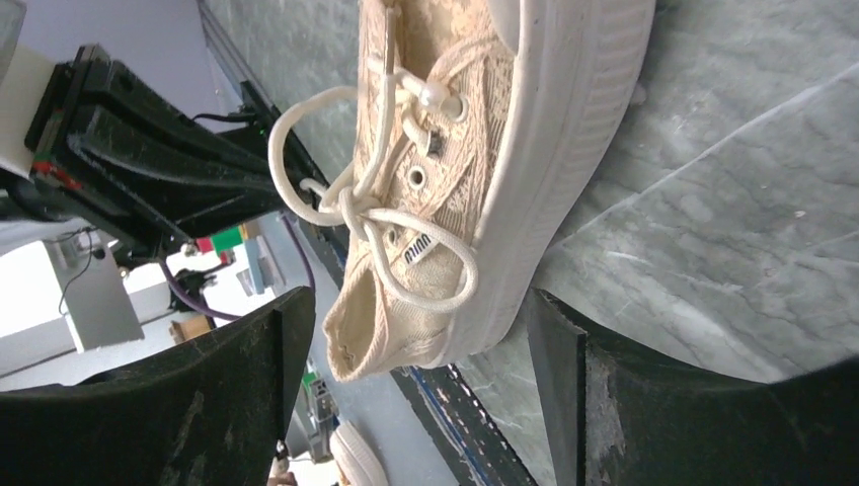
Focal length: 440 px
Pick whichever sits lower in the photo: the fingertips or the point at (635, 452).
The point at (635, 452)

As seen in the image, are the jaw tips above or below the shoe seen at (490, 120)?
Below

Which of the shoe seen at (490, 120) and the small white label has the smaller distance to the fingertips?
The small white label

